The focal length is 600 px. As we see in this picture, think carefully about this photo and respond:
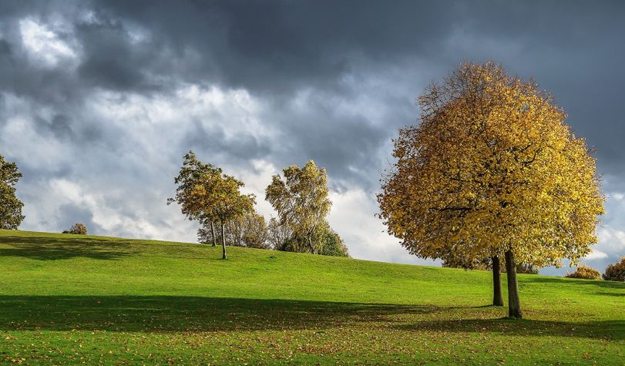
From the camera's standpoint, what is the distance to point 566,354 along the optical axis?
83.8ft

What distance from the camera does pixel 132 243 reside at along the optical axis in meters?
77.5

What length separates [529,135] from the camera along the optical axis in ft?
116

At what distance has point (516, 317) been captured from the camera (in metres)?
37.6

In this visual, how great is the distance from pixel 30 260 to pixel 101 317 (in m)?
33.7

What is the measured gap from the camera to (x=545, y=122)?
121ft

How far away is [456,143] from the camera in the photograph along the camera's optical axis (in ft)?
120

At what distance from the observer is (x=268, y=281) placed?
56.6 m

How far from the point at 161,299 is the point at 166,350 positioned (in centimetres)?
1741

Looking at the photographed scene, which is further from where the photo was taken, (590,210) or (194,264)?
(194,264)

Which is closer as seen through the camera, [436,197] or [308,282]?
[436,197]

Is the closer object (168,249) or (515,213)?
(515,213)

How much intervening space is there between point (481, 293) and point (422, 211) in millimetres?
21100

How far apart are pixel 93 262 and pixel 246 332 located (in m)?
38.5

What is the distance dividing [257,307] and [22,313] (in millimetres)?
13684

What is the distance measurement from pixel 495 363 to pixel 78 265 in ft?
159

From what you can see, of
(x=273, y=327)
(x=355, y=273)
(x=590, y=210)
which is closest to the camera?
(x=273, y=327)

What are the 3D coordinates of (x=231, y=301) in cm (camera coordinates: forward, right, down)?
(4151, -553, 812)

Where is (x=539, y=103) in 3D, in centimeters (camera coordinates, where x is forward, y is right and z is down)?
(3867, 1455, -509)

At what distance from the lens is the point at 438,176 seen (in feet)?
119

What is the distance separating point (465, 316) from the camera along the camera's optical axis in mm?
38329

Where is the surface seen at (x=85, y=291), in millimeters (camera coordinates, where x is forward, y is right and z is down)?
(43611, -16315, 7810)

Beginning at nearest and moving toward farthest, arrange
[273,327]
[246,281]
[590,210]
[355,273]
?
[273,327]
[590,210]
[246,281]
[355,273]
